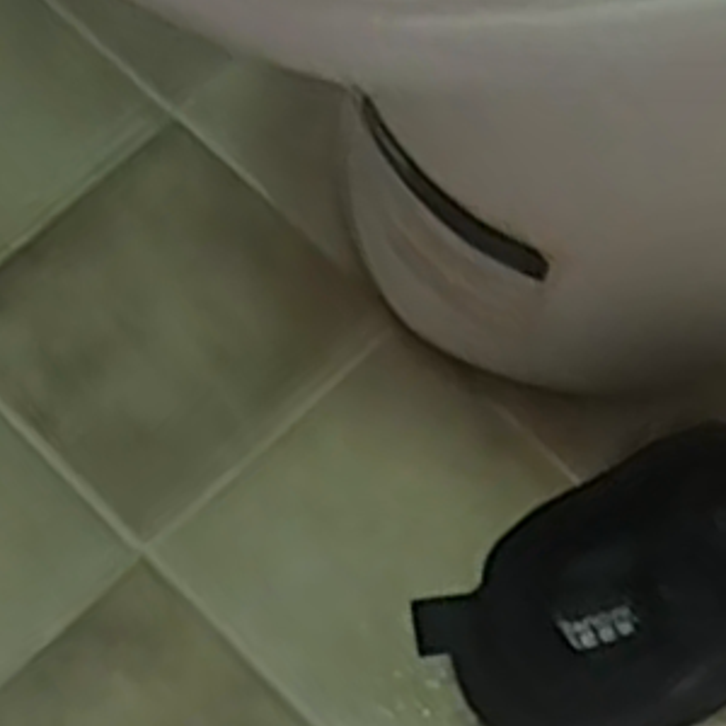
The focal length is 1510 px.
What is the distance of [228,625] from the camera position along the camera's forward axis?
623 millimetres

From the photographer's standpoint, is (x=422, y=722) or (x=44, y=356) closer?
(x=422, y=722)

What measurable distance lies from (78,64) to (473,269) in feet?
0.922

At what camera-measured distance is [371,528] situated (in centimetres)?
64.7

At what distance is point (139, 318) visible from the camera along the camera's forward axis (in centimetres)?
69.3

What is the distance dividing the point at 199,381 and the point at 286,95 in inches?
5.84

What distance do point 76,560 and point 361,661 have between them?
0.132m

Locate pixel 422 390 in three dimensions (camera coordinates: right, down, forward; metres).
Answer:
(0.026, 0.013, 0.672)

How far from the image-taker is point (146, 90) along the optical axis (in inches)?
30.05

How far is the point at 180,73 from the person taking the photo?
0.748 metres

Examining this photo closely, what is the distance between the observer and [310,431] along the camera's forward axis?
0.672 m

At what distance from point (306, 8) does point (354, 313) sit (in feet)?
1.303

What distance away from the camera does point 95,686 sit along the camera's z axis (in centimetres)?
62.3

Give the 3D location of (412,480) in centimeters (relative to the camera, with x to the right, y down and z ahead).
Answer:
(2.2, 5.1, 65.3)

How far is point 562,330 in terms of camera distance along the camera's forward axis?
604mm

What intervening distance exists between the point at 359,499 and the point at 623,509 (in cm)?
13.9

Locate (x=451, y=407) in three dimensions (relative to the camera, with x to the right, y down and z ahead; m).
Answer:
(0.039, 0.020, 0.666)

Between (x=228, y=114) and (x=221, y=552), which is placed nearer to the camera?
(x=221, y=552)

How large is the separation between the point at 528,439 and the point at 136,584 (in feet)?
0.589

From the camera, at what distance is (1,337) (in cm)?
68.7

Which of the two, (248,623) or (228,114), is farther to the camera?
(228,114)

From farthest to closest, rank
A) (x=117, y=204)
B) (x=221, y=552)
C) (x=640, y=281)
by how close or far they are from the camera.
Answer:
(x=117, y=204) > (x=221, y=552) > (x=640, y=281)

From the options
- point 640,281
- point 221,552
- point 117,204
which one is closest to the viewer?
point 640,281
